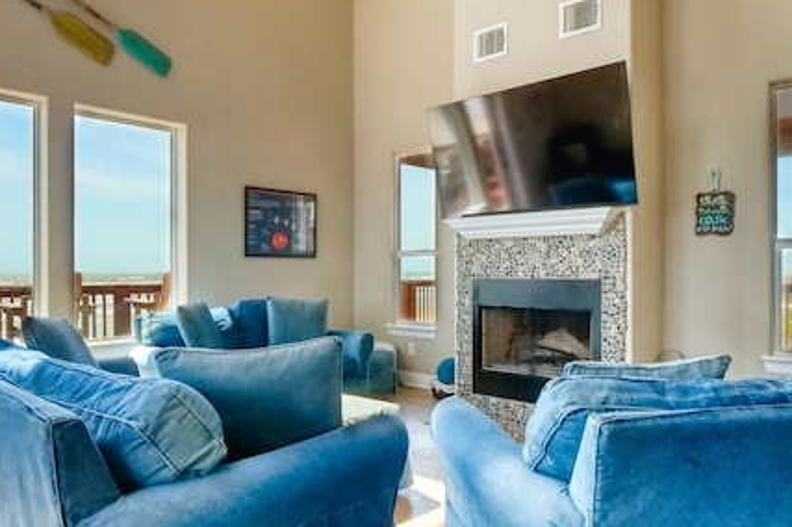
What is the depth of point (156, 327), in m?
4.363
